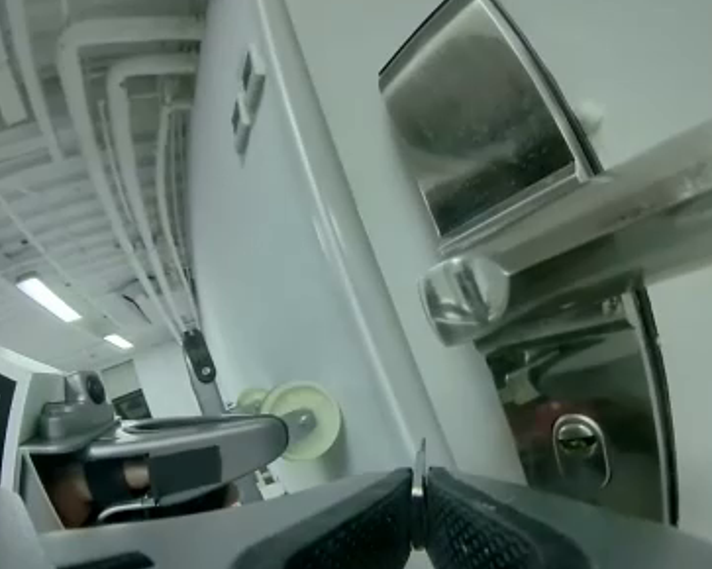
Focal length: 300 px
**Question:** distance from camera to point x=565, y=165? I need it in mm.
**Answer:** 84 mm

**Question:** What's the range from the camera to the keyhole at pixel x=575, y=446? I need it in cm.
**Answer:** 9.2 cm

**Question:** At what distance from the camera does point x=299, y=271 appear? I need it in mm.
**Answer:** 432 mm

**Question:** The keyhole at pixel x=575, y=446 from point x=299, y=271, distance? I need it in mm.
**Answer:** 391 mm

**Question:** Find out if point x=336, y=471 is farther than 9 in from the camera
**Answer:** yes

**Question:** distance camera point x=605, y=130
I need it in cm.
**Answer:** 7.5 cm

